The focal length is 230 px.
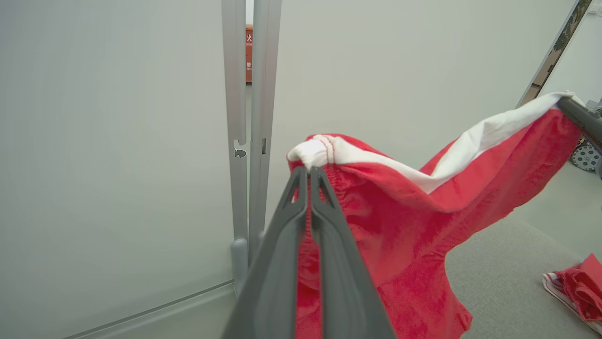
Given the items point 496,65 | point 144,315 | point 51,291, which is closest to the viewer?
point 51,291

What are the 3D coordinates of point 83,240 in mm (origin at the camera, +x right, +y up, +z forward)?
(-367, -136, 372)

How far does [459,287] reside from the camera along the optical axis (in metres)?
0.385

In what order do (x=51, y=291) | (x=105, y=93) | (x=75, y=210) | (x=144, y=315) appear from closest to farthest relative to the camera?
(x=105, y=93), (x=75, y=210), (x=51, y=291), (x=144, y=315)

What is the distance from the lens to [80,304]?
1.416 ft

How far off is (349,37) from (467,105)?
18.64 inches

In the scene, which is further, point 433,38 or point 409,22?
point 433,38

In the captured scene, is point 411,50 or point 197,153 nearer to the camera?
point 197,153

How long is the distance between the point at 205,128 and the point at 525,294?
0.625 meters

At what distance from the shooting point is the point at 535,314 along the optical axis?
351mm

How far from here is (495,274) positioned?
419 mm

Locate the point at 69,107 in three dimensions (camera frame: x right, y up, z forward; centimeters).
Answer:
(-29.2, 6.6, 27.8)

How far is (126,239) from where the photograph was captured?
406 millimetres

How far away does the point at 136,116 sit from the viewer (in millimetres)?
316

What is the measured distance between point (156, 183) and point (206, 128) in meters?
0.127

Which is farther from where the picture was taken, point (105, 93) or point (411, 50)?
point (411, 50)

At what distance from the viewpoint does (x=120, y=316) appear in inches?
19.43

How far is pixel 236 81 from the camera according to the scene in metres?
0.349

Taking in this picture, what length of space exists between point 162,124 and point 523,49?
0.936 metres

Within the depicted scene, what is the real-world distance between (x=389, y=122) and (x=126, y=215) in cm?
56.1

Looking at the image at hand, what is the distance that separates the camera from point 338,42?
0.384 meters

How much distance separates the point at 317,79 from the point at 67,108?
1.168 feet

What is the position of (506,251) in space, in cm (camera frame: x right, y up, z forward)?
(45.1, -20.0, 48.3)
